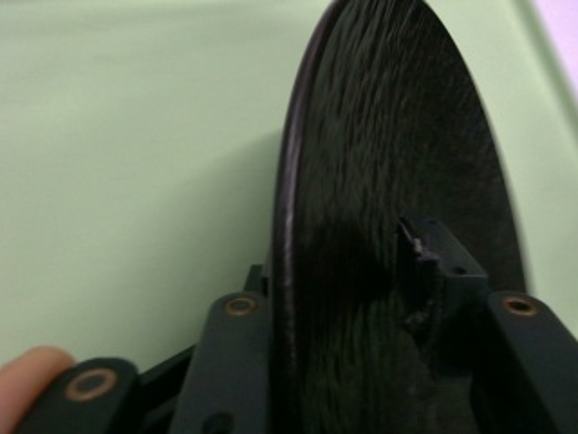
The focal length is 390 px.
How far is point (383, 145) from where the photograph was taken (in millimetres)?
101

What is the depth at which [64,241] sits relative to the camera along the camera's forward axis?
117mm

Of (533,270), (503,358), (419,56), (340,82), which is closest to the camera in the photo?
(503,358)

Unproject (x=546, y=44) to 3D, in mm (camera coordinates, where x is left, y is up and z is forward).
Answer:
(-196, 132, 281)

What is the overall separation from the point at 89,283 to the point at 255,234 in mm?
54

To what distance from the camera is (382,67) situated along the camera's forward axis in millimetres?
100

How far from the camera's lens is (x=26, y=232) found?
0.372 ft

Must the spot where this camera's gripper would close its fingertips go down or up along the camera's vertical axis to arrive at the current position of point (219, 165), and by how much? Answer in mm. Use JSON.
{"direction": "up", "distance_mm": 26}

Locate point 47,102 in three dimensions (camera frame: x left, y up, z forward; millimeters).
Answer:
(71, 34, 121)

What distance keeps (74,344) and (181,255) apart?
38 mm

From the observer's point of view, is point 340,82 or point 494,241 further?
point 494,241

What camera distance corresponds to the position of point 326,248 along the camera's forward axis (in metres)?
0.074

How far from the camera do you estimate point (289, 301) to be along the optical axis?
0.208 feet

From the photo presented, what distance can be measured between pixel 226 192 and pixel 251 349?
0.088 m

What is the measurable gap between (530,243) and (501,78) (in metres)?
0.111

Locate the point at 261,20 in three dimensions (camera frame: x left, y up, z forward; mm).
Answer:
(11, 81, 163)

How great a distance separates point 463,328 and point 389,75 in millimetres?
70

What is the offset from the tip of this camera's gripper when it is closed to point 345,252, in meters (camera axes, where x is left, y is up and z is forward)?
(0.008, 0.000, -0.032)

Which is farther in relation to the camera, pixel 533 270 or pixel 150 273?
pixel 533 270

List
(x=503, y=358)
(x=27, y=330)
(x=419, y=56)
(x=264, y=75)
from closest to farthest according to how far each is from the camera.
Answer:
(x=503, y=358), (x=27, y=330), (x=419, y=56), (x=264, y=75)

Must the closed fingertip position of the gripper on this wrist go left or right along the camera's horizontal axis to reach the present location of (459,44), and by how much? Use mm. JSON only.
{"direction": "right", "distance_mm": 85}

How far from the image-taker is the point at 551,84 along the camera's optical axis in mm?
278

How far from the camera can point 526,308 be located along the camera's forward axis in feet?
0.218

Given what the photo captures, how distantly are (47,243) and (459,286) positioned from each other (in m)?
0.109

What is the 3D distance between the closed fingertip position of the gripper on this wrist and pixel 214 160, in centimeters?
6.2

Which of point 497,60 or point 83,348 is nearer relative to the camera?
point 83,348

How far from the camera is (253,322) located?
6.9 centimetres
